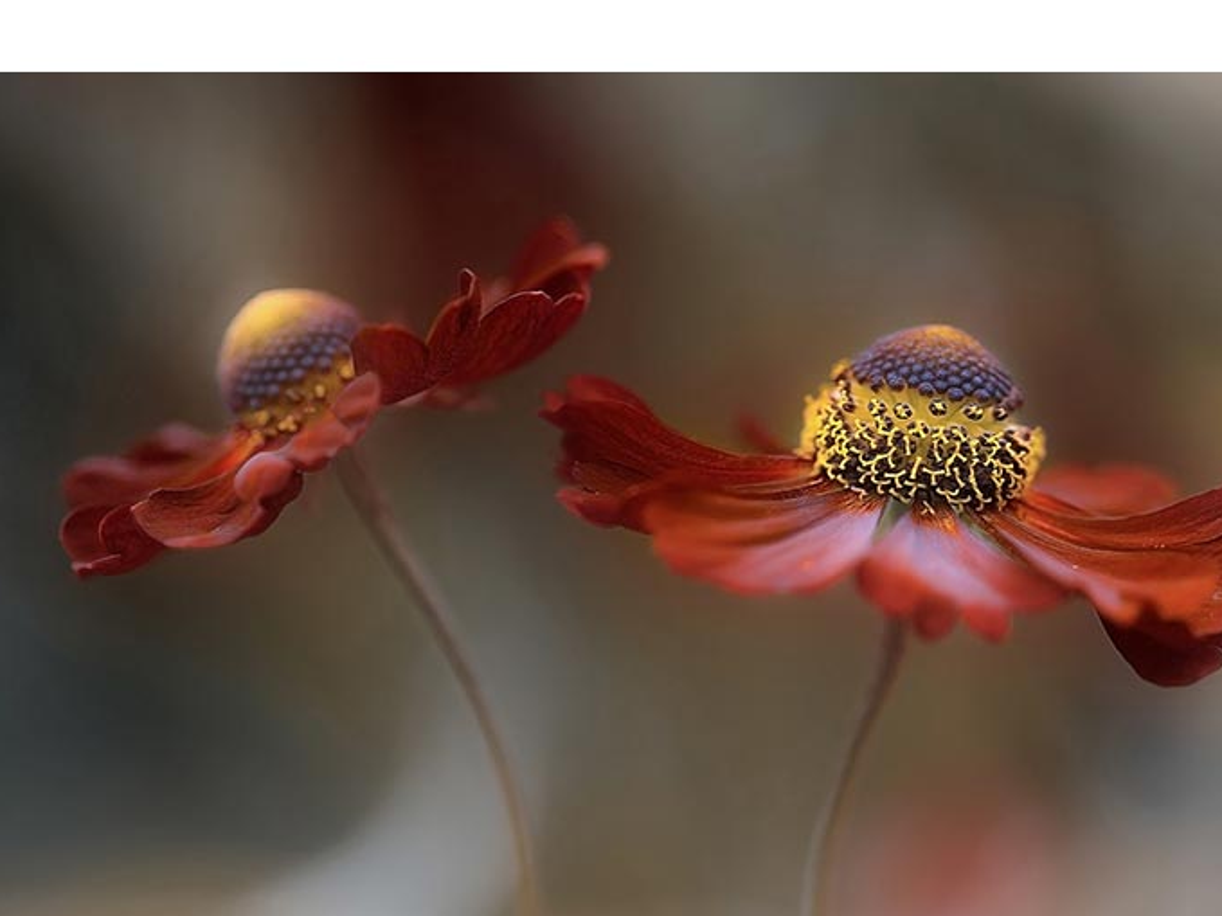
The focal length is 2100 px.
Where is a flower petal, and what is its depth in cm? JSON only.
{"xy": [704, 495], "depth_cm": 14.2}
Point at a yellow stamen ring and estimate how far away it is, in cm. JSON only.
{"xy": [918, 445], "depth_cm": 15.0}
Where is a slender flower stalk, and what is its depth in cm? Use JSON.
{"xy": [477, 704], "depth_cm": 15.5}
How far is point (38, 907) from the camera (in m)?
0.231
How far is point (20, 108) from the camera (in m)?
0.219
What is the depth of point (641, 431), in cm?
14.9
